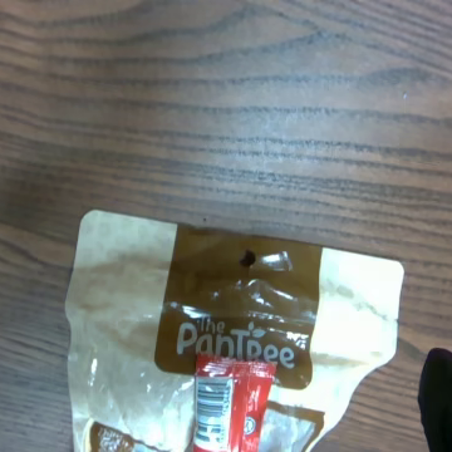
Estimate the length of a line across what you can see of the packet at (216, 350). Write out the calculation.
True size ≈ 14.1 cm
Endpoints: (70, 328), (365, 374)
Apparent size = √((365 − 70)² + (374 − 328)²) = 299 px
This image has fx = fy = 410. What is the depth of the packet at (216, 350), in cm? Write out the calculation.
Depth = focal length × true size ÷ apparent size = 410 × 14.1 ÷ 299 = 19.3 cm
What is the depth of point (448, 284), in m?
0.21
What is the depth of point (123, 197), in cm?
18.7
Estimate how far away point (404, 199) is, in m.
0.20
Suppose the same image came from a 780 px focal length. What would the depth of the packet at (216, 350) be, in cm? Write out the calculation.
Depth = focal length × true size ÷ apparent size = 780 × 14.1 ÷ 299 = 36.8 cm
